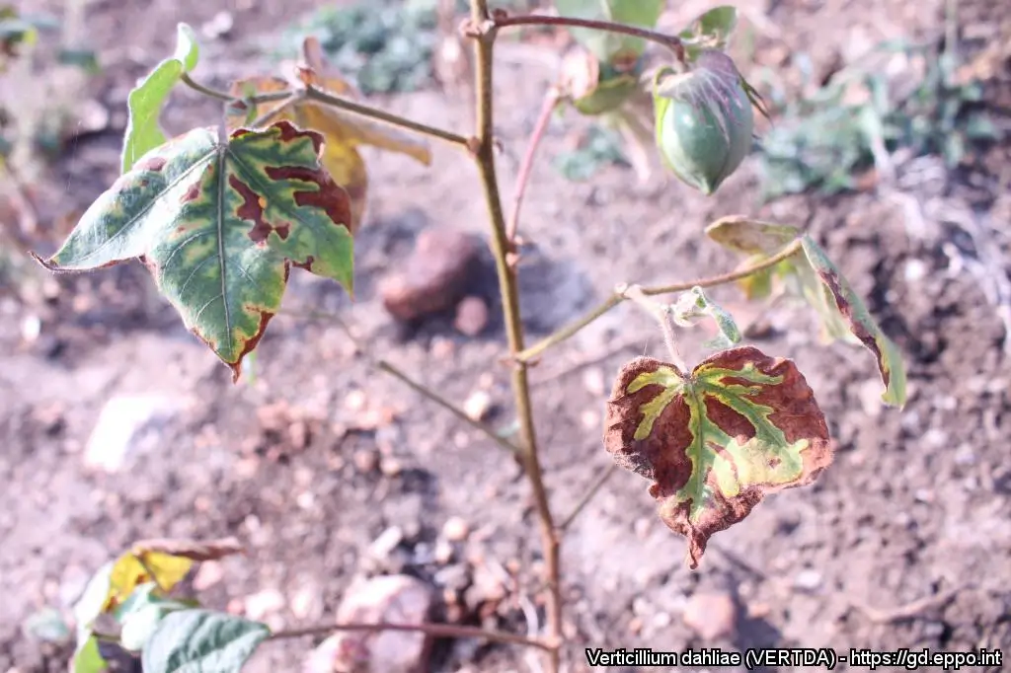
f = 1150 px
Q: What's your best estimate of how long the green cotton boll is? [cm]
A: 4.2 cm
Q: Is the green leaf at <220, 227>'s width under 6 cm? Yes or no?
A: no
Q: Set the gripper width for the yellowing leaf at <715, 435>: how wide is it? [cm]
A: 6.1 cm
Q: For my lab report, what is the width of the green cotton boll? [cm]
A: 2.9 cm
